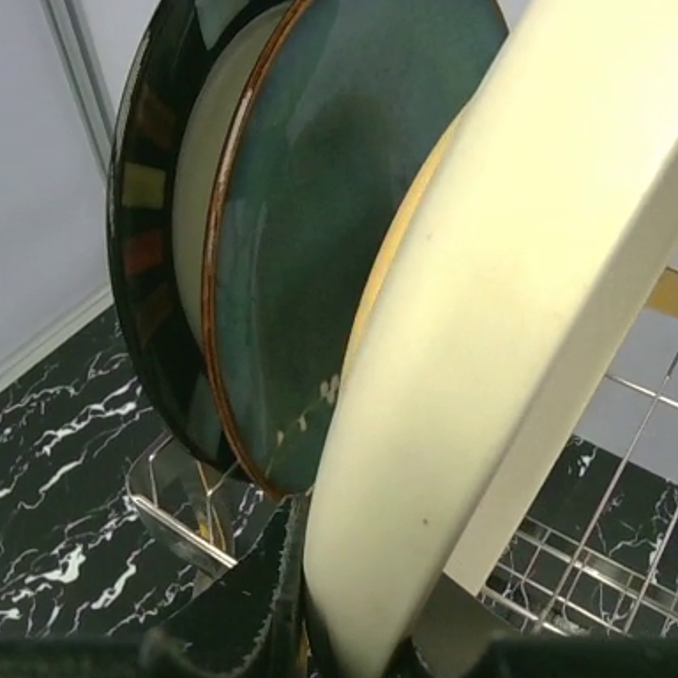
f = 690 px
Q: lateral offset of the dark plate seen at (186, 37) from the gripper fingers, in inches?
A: Best guess: 1.8 in left.
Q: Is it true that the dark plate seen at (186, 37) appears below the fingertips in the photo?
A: No.
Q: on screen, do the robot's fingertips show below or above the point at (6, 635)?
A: In the 2D image, the robot's fingertips are above the point at (6, 635).
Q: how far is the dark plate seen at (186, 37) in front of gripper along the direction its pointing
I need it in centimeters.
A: 13.5 cm forward.
